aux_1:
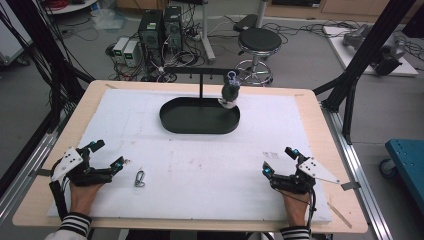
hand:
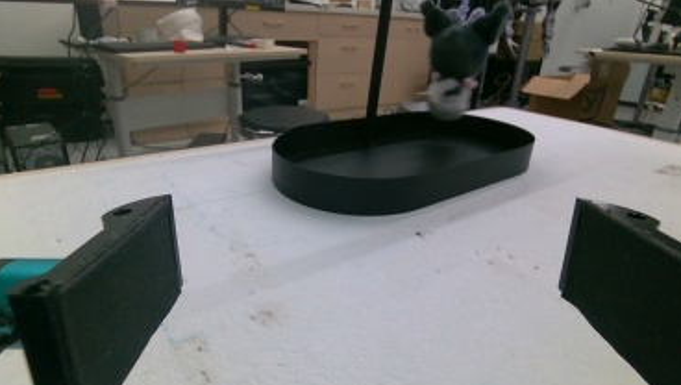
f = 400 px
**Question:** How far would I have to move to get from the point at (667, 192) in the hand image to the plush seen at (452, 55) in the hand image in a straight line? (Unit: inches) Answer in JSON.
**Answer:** {"answer_in": 9.5}

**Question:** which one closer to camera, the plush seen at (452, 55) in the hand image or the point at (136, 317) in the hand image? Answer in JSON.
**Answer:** {"answer": "point at (136, 317) in the hand image"}

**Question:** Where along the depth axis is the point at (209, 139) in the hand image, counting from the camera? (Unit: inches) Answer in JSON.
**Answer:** {"answer_in": 91.2}

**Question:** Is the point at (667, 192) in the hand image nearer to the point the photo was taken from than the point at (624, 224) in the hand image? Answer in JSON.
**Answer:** {"answer": false}

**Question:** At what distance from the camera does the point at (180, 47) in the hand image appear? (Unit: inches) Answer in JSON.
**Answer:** {"answer_in": 53.5}

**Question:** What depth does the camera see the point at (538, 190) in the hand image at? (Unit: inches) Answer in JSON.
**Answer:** {"answer_in": 14.4}

